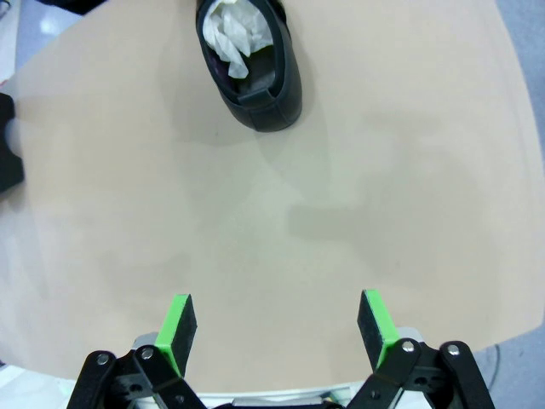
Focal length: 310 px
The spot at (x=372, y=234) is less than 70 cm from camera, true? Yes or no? yes
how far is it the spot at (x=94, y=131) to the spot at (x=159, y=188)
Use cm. 13.3 cm
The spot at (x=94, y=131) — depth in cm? 35.9 cm
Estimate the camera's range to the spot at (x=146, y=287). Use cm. 37.9 cm
